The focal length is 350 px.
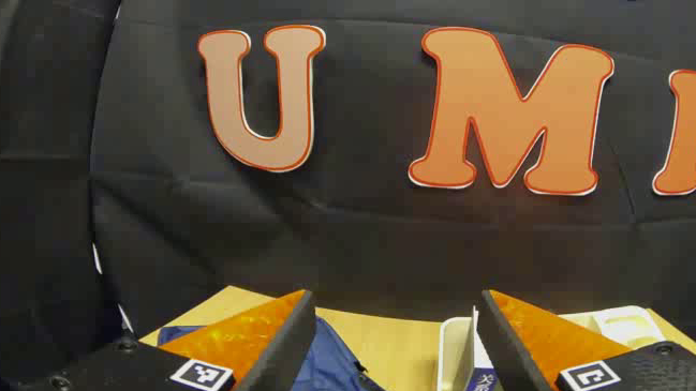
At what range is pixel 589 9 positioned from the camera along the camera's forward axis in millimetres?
405

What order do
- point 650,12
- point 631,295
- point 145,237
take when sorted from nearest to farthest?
1. point 650,12
2. point 631,295
3. point 145,237

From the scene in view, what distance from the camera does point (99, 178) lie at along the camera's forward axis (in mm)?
727

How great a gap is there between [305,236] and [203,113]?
14.49 inches

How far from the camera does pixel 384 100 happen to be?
0.569 metres

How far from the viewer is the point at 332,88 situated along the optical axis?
1.912 feet

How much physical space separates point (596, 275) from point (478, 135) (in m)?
0.477

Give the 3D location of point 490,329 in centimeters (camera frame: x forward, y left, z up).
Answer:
(12.4, -5.5, -6.6)

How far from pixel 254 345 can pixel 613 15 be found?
702 mm

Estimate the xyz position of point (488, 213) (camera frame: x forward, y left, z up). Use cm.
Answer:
(60.9, -26.2, -4.6)

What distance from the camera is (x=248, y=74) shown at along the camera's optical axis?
615 millimetres

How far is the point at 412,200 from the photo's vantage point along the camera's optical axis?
0.631 metres

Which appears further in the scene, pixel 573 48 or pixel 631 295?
pixel 631 295

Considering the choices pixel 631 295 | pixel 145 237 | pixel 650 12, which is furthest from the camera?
pixel 145 237

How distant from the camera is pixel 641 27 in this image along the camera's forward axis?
373 mm

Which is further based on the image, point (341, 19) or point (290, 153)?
point (290, 153)

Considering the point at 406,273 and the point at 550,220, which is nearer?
the point at 550,220

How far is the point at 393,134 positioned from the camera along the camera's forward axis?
0.589 meters

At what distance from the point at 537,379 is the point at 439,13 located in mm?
597

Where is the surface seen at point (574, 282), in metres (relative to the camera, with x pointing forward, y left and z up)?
(0.631, -0.490, -0.249)

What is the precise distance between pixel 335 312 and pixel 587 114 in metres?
0.736

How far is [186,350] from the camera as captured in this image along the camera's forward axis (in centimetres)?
9.4

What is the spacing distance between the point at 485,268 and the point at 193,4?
2.968 ft
